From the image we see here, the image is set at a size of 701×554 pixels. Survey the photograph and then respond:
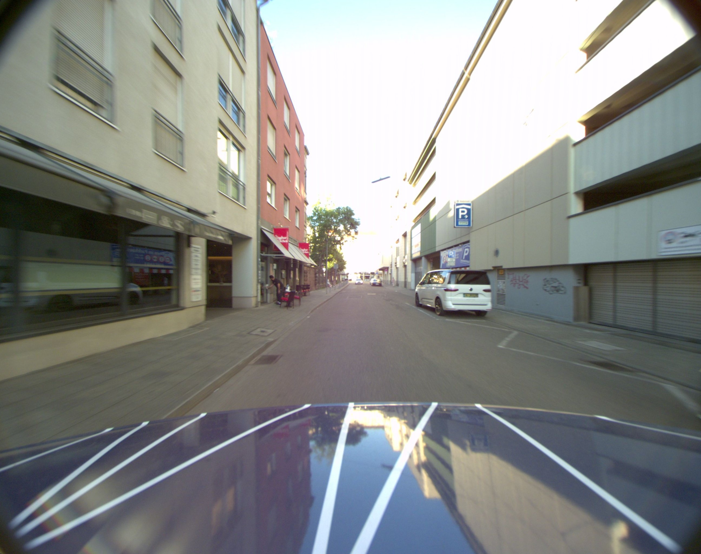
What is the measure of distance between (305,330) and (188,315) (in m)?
3.31

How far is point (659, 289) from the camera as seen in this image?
6.26 metres

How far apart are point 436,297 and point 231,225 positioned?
27.3 feet

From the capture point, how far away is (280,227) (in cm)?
1405

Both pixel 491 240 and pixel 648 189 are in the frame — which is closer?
pixel 648 189

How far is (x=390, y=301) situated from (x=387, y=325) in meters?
8.22

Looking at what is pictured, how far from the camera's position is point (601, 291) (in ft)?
26.1

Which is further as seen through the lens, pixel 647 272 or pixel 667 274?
pixel 647 272

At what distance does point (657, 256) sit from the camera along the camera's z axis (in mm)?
5783

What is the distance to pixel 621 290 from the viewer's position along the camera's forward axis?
7163mm

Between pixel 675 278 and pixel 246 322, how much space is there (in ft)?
38.6

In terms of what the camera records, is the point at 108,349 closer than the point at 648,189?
Yes

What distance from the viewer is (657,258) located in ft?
19.1

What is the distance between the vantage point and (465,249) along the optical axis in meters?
16.8

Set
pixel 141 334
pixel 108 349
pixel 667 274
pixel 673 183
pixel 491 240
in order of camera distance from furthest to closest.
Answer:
pixel 491 240 > pixel 673 183 > pixel 667 274 > pixel 141 334 > pixel 108 349

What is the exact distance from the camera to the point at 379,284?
156 ft

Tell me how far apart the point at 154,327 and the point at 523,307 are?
515 inches

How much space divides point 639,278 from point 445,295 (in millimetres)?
5067

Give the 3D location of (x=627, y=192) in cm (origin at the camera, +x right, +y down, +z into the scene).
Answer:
(956, -304, 856)

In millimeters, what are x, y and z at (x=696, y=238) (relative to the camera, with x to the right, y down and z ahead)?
(7211, -859, 5150)

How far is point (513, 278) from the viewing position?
1148 centimetres

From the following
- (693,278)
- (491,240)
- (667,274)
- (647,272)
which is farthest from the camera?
(491,240)

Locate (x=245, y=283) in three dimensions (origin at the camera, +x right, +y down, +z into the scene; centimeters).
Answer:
(-449, 18, 1044)
